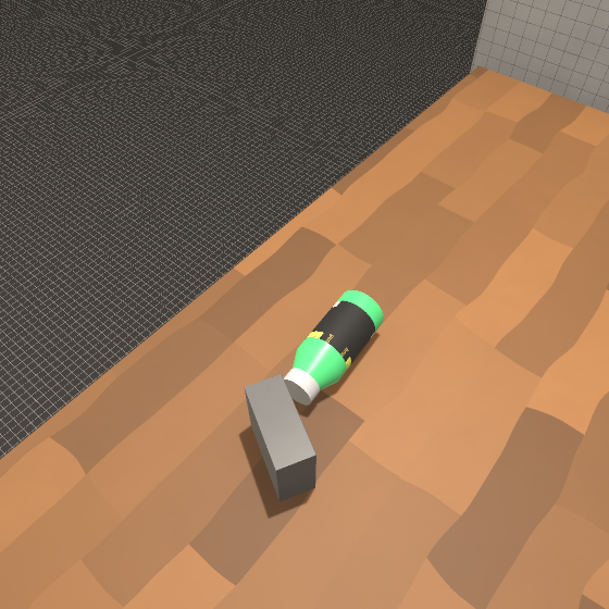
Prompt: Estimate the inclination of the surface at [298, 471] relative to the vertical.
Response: 0 degrees

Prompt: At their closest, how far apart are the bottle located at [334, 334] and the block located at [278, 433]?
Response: 1.2 centimetres

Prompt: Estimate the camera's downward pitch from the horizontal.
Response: 52 degrees

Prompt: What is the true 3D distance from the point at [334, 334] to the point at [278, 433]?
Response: 10.8 centimetres

